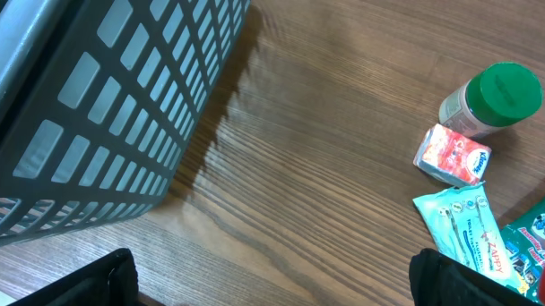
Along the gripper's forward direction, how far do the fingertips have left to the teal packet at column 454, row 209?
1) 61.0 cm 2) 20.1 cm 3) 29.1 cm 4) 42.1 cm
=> 2) 20.1 cm
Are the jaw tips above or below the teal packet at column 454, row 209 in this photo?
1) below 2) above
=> 1) below
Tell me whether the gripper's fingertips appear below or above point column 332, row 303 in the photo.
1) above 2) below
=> 1) above
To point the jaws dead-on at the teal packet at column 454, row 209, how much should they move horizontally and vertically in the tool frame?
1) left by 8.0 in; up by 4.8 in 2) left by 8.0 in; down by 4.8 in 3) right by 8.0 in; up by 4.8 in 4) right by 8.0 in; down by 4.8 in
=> 4) right by 8.0 in; down by 4.8 in
